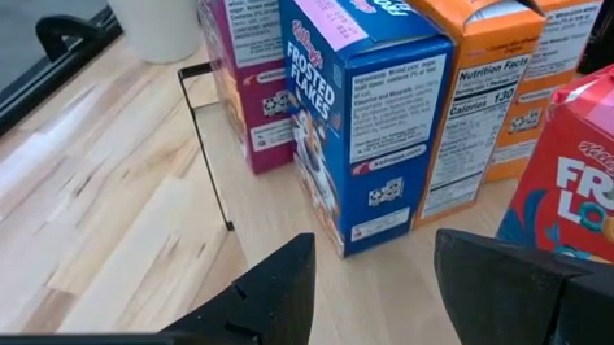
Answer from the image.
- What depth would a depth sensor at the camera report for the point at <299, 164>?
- 0.254 metres.
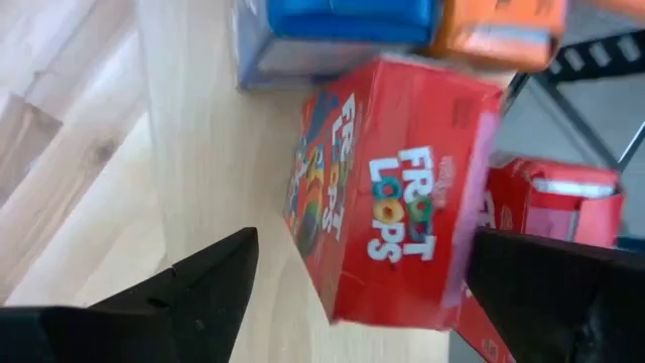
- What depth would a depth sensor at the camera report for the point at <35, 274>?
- 0.286 metres.
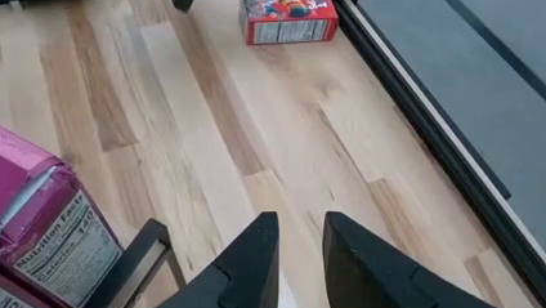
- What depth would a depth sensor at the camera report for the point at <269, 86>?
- 0.544 metres.
